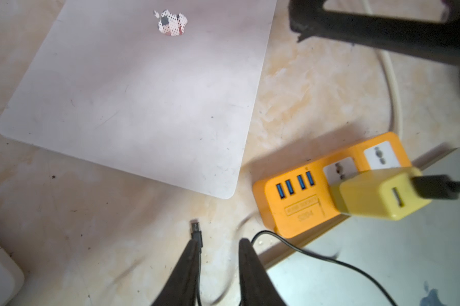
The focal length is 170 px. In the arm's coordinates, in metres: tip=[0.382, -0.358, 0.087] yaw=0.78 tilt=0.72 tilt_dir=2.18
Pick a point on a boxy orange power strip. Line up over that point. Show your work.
Boxy orange power strip: pixel (294, 199)
Where the gripper would land: (206, 226)
Offset right in the picture ≈ 0.075 m
Offset up in the picture ≈ 0.023 m
Picture right, in the arm's axes = (cos(yaw), sin(yaw)) = (cos(0.78), sin(0.78)) = (0.711, 0.703)
Picture up, in the arm's axes = (-sin(yaw), cos(yaw)) = (-0.703, 0.711)
Move = offset right × picture right + offset up × picture up = 0.075 × (0.711, 0.703) + 0.023 × (-0.703, 0.711) = (0.037, 0.069) m
New position = tip + move = (0.382, -0.358) + (0.037, 0.069) = (0.419, -0.289) m
Length of the move = √(0.037² + 0.069²) = 0.078 m
Lined up before moving (within 0.02 m)? 0.078 ≥ 0.02, so no
